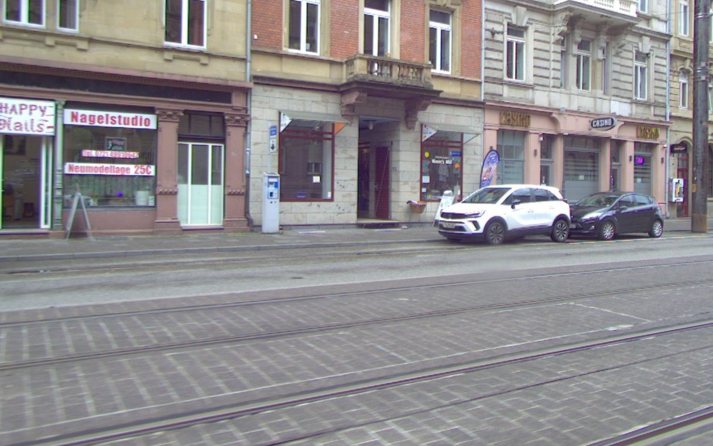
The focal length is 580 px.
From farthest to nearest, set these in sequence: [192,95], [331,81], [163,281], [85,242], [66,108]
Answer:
[331,81] > [192,95] > [66,108] > [85,242] > [163,281]

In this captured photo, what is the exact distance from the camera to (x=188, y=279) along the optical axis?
8772 millimetres

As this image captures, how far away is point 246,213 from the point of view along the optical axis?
16580 mm

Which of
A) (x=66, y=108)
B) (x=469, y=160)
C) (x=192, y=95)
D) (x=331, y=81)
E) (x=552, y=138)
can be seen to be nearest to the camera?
(x=66, y=108)

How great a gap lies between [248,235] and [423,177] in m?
7.30

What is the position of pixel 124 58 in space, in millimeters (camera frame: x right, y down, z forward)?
(-6061, -4108, 14702)

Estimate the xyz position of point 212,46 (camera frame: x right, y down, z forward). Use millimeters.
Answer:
(-4058, -4779, 15862)

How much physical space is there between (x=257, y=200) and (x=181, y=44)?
4.64 m

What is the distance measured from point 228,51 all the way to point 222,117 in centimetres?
181

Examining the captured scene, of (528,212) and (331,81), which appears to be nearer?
(528,212)

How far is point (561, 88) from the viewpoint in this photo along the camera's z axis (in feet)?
76.3

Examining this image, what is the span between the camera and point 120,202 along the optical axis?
49.6 feet

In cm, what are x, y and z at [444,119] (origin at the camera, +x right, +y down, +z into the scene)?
(309, -351, 2022)

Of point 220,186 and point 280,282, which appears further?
point 220,186

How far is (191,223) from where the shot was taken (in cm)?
1574

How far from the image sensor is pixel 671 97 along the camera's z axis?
27.3 m

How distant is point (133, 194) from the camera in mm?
15264

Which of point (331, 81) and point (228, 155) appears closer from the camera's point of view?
point (228, 155)

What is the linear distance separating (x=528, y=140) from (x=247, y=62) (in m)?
11.7

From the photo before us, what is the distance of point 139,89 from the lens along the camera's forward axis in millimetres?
14781

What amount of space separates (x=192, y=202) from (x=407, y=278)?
9.41m

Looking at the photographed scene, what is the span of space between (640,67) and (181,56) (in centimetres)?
2117

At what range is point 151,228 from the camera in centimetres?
1515
